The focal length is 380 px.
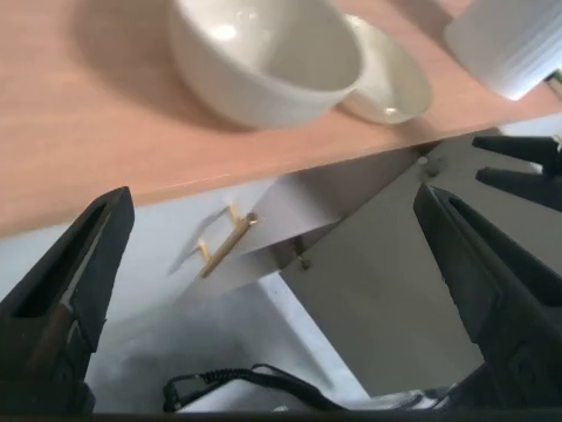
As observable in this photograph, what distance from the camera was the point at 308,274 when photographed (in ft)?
3.145

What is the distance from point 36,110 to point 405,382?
86.6cm

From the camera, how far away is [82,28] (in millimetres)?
269

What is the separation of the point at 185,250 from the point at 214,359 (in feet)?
1.962

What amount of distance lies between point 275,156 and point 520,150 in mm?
276

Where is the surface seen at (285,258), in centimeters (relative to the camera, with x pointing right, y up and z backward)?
(0.8, -12.5, -100.8)

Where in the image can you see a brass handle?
(230, 244)

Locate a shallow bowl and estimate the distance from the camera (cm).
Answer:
[389,81], 44.0 cm

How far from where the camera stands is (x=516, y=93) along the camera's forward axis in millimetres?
599

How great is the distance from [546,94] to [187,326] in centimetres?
89.5

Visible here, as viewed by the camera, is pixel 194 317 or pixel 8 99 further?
pixel 194 317

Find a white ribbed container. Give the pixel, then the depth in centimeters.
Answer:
[542, 42], 53.2 centimeters

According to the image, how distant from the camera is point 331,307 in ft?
3.079

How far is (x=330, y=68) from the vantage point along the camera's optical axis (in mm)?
303

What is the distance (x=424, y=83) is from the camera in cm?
41.5

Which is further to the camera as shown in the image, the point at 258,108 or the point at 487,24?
the point at 487,24

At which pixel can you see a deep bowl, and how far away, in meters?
(273, 59), 0.339 meters

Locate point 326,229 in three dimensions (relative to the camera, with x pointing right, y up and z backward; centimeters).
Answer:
(9.9, -4.1, -86.9)

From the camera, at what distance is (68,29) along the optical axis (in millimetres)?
262

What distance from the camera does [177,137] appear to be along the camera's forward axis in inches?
10.01
